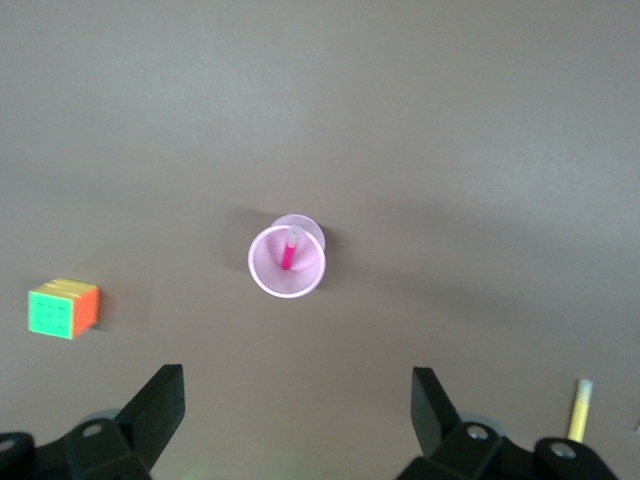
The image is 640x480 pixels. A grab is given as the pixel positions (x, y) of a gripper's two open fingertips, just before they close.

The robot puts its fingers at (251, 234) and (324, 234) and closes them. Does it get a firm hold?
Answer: Yes

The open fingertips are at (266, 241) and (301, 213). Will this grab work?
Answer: No

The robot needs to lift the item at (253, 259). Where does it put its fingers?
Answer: [[285, 207], [296, 268]]

